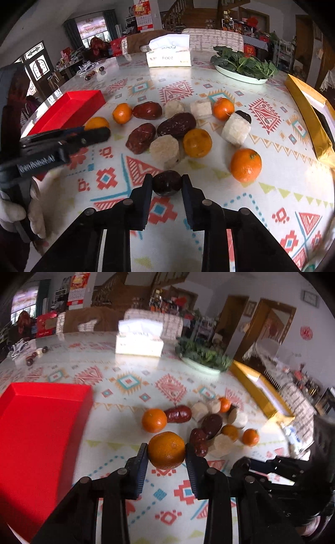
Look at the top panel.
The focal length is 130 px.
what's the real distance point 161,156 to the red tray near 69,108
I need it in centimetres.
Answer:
34.6cm
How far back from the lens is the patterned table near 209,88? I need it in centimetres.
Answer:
24.1cm
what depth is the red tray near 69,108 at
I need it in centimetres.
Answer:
29.4cm
